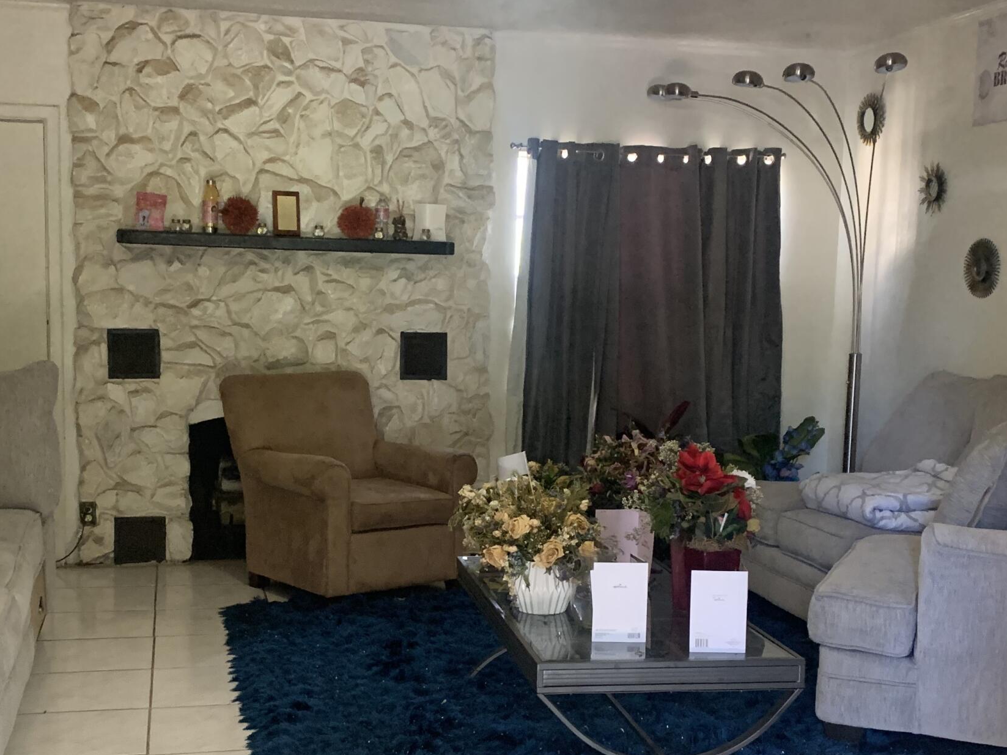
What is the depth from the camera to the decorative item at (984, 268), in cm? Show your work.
Opposite edges: (981, 237), (981, 298)
Physical size parallel to the image plane ≈ 24.8 cm
Apparent size = 298 − 237 = 61 px
Focal length ≈ 1380 px
Depth = focal length × physical size ÷ apparent size = 1380 × 24.8 ÷ 61 = 561.0 cm
